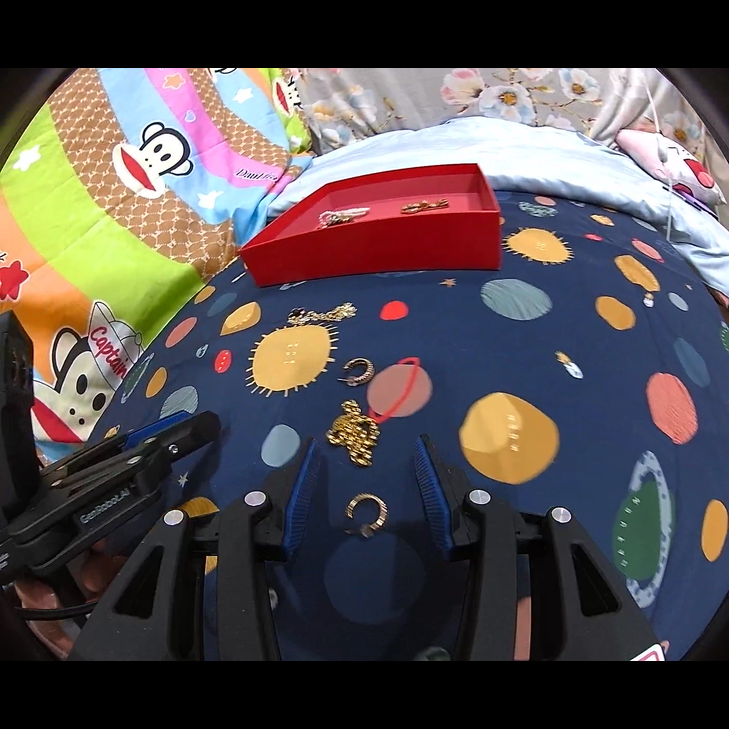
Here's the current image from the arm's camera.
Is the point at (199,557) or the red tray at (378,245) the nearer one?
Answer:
the point at (199,557)
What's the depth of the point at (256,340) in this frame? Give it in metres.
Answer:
0.215 metres
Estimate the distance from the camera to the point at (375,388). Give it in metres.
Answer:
0.156 metres
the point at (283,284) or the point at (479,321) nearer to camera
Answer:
the point at (479,321)
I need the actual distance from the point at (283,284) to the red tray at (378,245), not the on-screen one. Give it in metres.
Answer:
0.112 metres
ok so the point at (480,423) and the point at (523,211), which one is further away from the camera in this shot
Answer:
the point at (523,211)
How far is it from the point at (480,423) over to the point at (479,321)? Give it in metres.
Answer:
0.071 metres
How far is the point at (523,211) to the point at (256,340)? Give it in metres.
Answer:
0.333 metres
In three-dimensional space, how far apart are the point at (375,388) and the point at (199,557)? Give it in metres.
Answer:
0.120 metres
